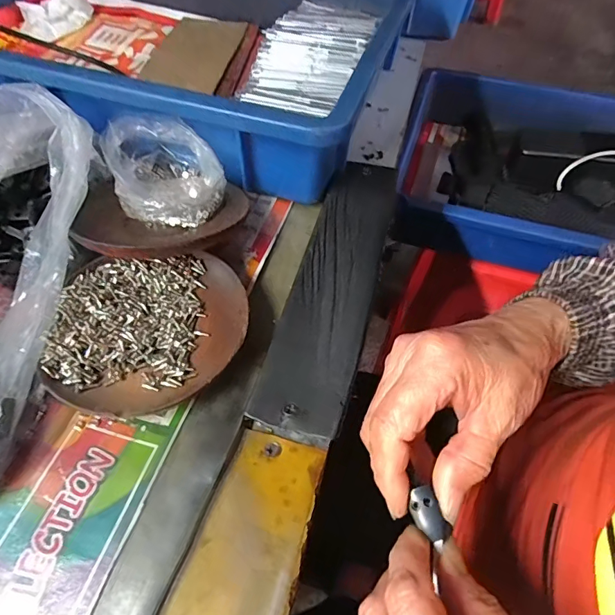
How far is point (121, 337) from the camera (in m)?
0.240
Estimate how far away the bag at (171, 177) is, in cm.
30.2
